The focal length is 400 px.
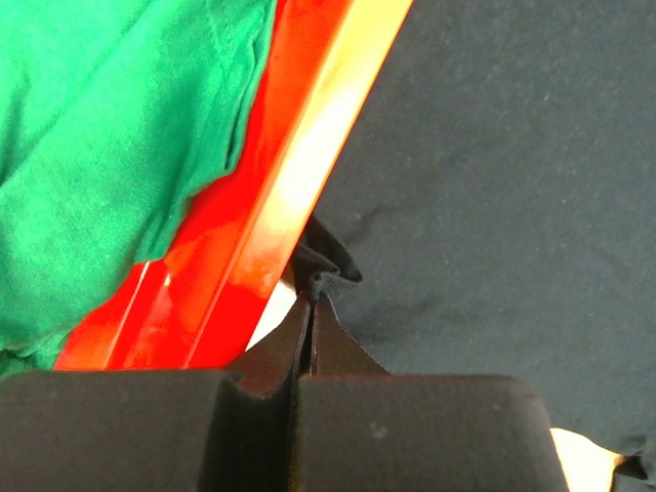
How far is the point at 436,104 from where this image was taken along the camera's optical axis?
190 mm

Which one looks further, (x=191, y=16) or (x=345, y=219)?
(x=345, y=219)

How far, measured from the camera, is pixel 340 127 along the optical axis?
10.1 centimetres

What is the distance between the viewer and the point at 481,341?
0.245 m

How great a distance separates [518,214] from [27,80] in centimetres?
22.6

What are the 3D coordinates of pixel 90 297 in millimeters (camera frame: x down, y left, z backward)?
(16, 82, -137)

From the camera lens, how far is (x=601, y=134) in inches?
8.87

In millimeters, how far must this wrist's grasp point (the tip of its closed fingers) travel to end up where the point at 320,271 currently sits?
18

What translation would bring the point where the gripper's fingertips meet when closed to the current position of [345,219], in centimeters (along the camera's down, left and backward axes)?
(-3.4, -1.4, -4.3)

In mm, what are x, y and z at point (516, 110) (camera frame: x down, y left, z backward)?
(-72, -95, -203)

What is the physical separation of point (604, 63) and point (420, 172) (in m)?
0.117

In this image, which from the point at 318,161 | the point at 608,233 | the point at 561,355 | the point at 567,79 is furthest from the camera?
the point at 561,355

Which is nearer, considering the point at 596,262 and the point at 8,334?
the point at 8,334

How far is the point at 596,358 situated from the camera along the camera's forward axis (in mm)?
285

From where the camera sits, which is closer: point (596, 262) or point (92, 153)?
point (92, 153)

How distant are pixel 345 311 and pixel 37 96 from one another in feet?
0.494

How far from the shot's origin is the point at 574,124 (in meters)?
0.217

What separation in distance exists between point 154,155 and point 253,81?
44 millimetres

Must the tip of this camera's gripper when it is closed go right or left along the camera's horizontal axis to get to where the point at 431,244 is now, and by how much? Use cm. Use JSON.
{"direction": "right", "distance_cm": 6.0}

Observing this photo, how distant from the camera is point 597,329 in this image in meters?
0.277

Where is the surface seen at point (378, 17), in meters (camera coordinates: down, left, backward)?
(-0.055, -0.011, -0.093)

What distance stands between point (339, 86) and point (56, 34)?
9.1 cm

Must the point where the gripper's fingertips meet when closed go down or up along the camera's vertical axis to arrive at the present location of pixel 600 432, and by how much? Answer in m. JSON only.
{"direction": "down", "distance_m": 0.126}

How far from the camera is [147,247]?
14.9 cm

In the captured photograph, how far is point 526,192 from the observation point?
22.2 centimetres

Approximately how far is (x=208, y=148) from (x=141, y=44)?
0.125 ft

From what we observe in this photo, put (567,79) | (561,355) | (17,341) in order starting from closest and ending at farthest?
(17,341), (567,79), (561,355)
